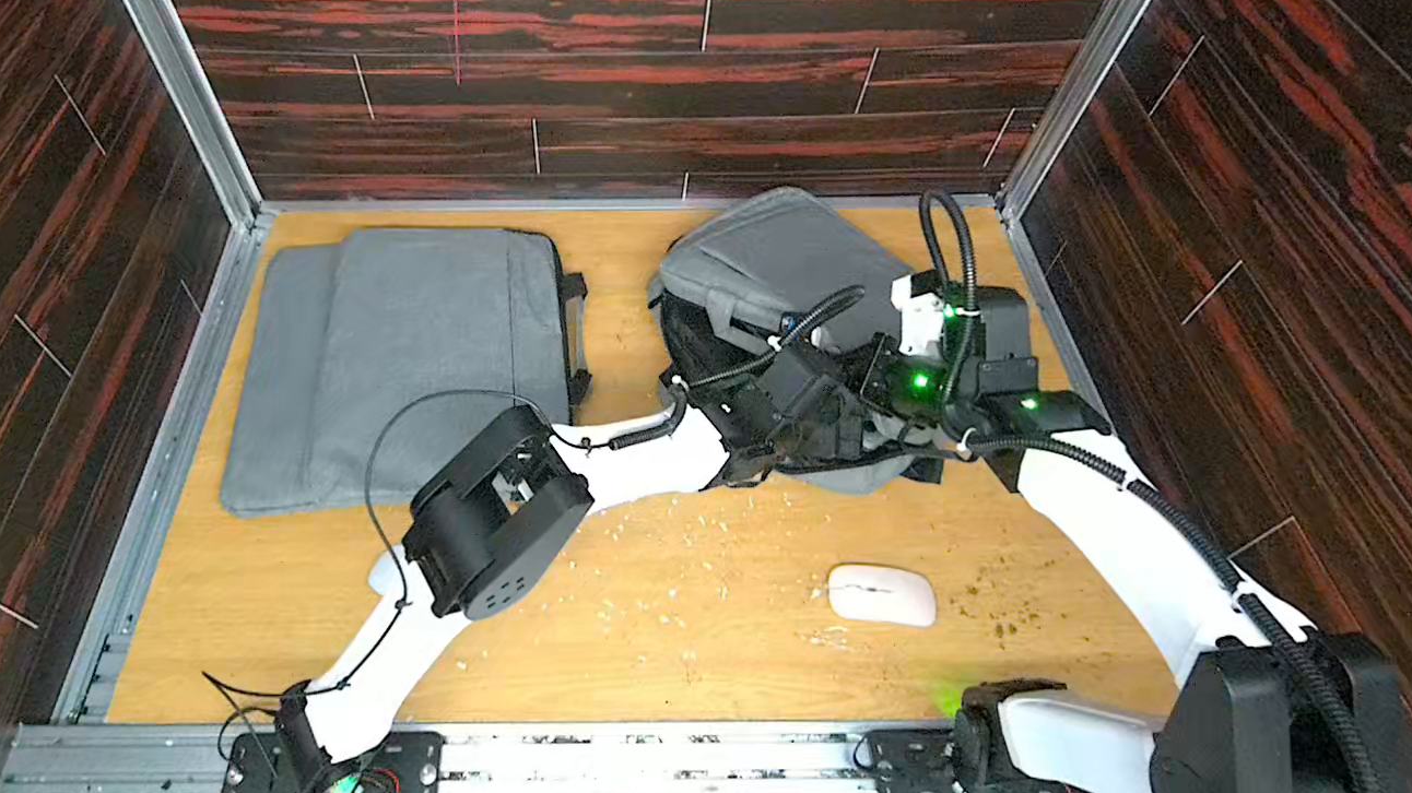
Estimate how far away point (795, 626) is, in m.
0.841
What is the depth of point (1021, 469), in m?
0.587
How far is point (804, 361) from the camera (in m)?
0.723
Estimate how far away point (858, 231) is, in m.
1.122
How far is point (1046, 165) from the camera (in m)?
1.168
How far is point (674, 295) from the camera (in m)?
1.004
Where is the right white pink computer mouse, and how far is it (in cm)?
(889, 594), 83.9 cm
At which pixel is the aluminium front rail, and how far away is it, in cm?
(797, 783), 75.9 cm
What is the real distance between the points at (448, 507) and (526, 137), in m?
0.684
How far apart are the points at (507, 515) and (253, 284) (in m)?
0.707
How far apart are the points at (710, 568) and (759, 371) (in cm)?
26.9
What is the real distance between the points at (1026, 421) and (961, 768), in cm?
35.7
